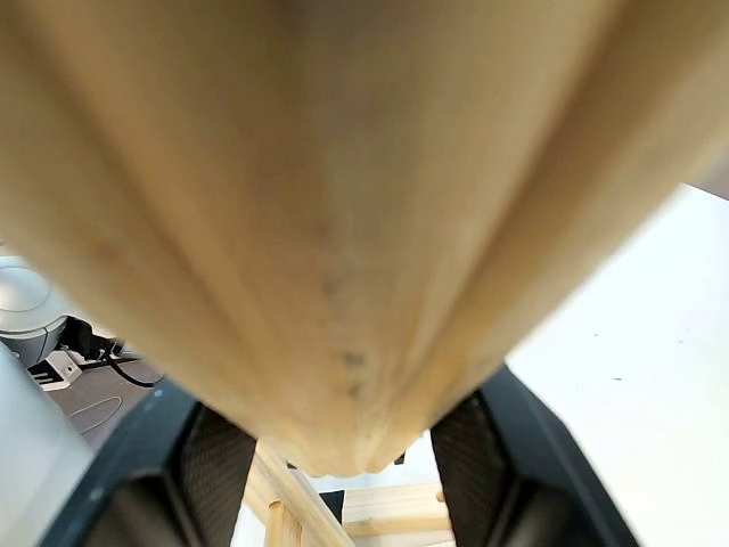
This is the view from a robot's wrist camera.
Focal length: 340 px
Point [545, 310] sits 2.2 inches from the camera.
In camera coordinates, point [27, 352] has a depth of 10.7 inches.
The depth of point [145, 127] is 1.5 inches.
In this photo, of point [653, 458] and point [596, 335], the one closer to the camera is point [653, 458].
